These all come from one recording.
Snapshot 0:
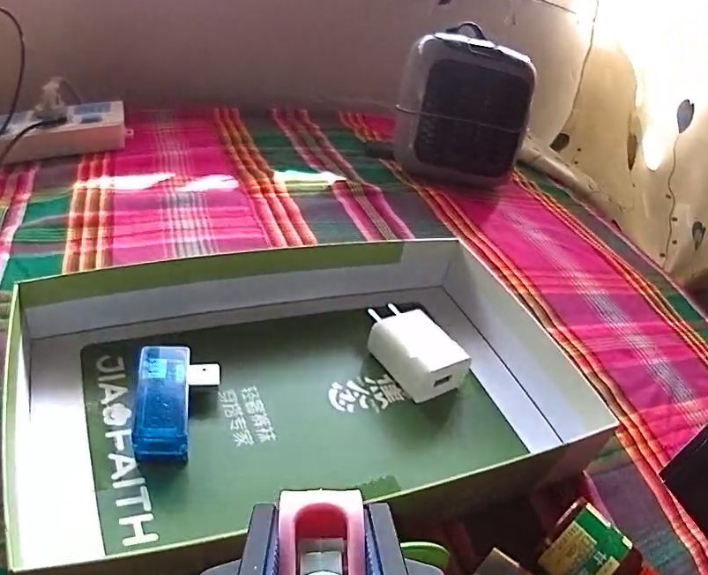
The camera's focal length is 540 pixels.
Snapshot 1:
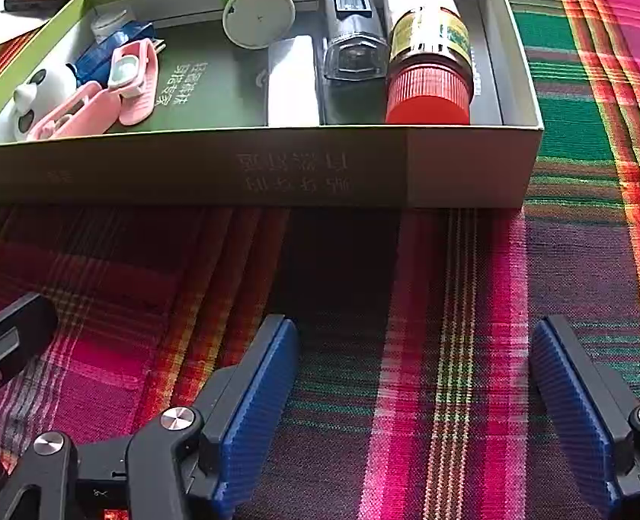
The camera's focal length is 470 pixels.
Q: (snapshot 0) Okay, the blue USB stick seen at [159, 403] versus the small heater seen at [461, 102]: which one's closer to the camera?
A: blue USB stick
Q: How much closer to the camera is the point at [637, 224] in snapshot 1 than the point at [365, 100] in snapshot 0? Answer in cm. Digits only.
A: 50
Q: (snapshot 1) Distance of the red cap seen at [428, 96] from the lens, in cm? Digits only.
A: 13
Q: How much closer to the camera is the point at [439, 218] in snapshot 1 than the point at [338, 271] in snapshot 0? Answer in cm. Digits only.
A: 15
